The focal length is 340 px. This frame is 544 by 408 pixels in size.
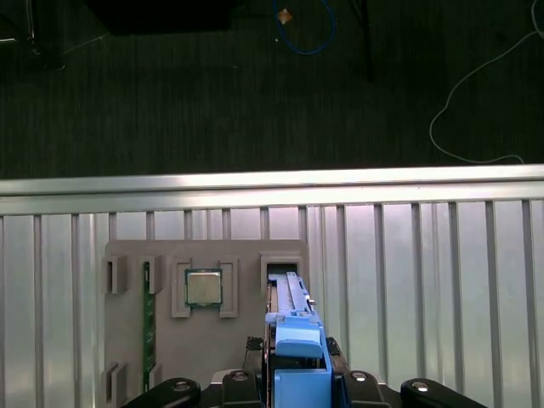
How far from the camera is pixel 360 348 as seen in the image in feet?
1.14

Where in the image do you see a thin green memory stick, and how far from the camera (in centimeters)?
[147,327], 31.9 centimeters

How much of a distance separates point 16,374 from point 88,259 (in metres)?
0.14

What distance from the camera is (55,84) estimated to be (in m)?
1.15

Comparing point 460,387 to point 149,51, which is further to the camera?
point 149,51

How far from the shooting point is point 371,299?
0.35 metres

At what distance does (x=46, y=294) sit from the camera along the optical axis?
13.53 inches

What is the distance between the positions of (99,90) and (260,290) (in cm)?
111.8

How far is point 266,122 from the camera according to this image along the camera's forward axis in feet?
3.81

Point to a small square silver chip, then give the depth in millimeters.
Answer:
[204, 287], 328 millimeters

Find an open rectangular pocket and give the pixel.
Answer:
[281, 271]

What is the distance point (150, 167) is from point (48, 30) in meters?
0.60

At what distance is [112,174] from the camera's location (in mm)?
1145

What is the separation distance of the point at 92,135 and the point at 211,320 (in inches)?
41.31

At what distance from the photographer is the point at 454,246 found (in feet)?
1.15

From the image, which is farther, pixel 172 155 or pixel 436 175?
pixel 172 155

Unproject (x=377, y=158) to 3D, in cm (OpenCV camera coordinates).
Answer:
(36.9, -17.2, 117.3)

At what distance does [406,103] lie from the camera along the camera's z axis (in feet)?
3.88

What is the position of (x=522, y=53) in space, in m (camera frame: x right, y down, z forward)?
(0.905, -0.557, 1.203)

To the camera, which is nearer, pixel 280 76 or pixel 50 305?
pixel 50 305
